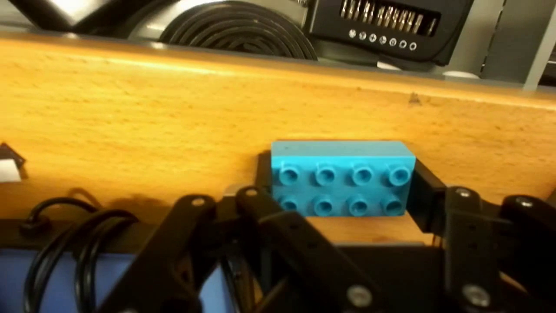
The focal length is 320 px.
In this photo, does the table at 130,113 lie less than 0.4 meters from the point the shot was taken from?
Yes.

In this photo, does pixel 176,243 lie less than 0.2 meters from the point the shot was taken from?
Yes.

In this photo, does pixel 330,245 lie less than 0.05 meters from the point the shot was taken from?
No.

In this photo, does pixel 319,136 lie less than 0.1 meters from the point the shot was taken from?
No.

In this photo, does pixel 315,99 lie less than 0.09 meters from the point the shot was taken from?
No.

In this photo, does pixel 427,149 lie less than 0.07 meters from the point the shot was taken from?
No.

